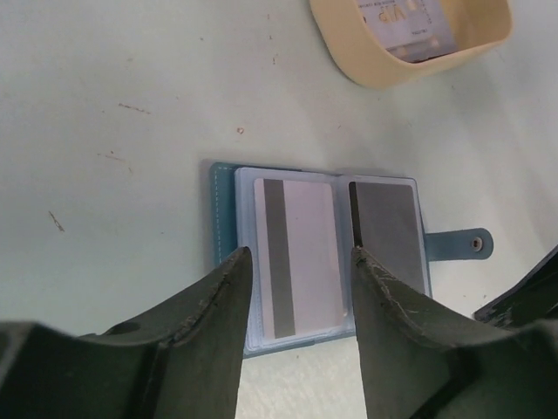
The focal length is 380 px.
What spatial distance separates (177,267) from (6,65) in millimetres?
120

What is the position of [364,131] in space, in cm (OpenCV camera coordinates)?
(6.2, -5.6, 26.7)

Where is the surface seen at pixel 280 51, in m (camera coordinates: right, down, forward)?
(0.001, -0.103, 0.246)

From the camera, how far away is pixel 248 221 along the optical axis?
202mm

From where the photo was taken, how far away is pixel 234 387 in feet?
0.348

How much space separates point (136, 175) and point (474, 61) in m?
0.329

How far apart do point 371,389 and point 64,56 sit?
0.655 feet

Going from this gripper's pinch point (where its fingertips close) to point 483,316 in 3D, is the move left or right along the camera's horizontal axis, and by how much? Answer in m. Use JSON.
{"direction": "right", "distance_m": 0.103}

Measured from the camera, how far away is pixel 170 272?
191 millimetres

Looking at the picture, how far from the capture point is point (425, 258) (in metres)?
0.254

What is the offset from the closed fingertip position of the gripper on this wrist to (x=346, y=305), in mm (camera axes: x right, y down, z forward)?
(32, 39, 71)

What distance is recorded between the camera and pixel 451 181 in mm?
302

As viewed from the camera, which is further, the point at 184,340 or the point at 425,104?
the point at 425,104

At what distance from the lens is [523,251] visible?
33.1cm

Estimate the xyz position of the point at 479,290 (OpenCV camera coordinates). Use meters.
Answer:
(0.164, 0.066, 0.293)

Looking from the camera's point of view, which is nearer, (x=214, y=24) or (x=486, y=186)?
(x=214, y=24)

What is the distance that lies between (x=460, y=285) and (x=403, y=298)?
0.228 meters

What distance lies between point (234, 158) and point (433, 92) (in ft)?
0.646

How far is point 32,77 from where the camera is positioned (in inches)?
7.12

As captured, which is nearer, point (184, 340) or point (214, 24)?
point (184, 340)

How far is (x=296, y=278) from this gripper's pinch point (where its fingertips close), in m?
0.062

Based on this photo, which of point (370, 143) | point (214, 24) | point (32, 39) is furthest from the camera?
point (370, 143)

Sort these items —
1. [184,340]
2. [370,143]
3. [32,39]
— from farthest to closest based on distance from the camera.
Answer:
[370,143], [32,39], [184,340]

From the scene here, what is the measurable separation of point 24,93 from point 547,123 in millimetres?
467

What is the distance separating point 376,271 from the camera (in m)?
0.111

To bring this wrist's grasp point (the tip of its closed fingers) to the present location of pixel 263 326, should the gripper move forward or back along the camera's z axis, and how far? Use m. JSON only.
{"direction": "forward", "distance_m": 0.044}

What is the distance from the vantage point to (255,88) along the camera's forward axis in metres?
0.233
